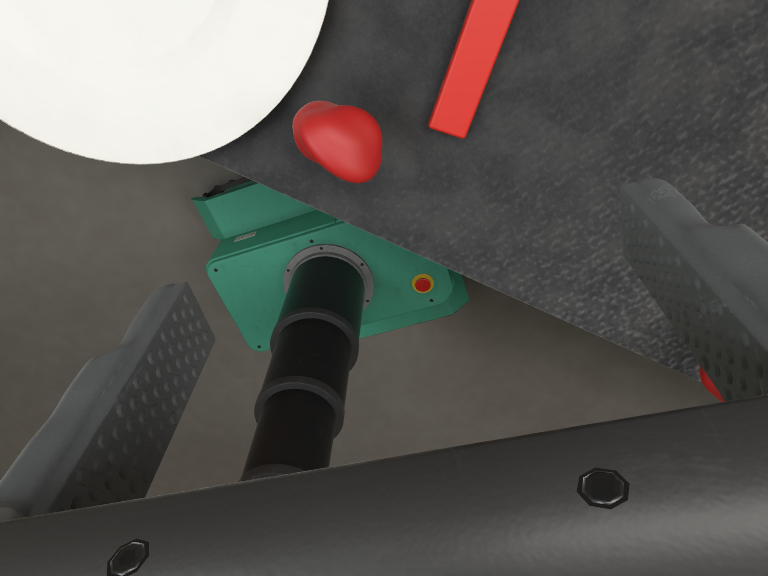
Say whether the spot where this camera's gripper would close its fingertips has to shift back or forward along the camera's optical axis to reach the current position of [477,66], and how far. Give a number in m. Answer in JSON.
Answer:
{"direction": "forward", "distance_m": 0.290}

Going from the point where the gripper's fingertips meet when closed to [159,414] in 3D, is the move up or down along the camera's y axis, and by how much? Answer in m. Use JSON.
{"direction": "down", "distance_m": 0.033}

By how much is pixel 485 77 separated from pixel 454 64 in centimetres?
2.6

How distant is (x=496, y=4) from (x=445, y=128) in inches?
3.74

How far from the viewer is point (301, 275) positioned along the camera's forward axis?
46.32 inches

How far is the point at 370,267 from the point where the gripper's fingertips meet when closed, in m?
1.101

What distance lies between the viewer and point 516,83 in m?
0.458

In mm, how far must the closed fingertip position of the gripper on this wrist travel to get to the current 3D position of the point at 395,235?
380

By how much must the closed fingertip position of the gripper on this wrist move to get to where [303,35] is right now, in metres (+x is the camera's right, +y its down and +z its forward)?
(-0.063, -0.179, 0.276)

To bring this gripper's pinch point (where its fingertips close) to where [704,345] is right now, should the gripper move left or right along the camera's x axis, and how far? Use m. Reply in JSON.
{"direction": "right", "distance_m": 0.053}

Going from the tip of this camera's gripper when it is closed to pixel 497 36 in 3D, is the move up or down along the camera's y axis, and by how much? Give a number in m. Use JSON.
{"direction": "up", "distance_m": 0.179}

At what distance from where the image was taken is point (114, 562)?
0.208ft

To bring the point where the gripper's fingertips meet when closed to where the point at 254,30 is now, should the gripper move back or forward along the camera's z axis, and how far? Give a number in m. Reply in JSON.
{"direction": "forward", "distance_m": 0.277}

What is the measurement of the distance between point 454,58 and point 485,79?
2.9 centimetres

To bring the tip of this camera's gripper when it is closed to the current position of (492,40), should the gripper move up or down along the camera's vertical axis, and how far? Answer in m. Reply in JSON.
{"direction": "up", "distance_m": 0.177}

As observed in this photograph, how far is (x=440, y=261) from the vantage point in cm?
54.3

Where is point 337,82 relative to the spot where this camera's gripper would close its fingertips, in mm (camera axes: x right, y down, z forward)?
(-41, -157, 310)

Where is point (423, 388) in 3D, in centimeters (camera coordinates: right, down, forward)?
(11.7, 29.7, 173.6)

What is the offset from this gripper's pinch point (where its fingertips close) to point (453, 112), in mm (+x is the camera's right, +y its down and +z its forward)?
(50, -133, 309)

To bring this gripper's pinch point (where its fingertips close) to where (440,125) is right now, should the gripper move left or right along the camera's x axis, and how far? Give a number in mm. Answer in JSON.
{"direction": "right", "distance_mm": 41}
